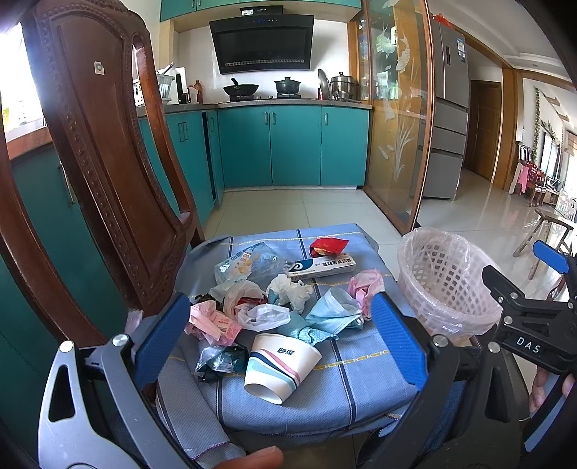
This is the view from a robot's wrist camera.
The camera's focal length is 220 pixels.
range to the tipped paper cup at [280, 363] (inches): 9
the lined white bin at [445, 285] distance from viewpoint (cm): 44
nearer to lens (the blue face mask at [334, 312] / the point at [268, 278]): blue face mask at [334, 312]
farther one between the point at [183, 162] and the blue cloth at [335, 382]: point at [183, 162]
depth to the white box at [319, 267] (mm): 399
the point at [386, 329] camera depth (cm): 9
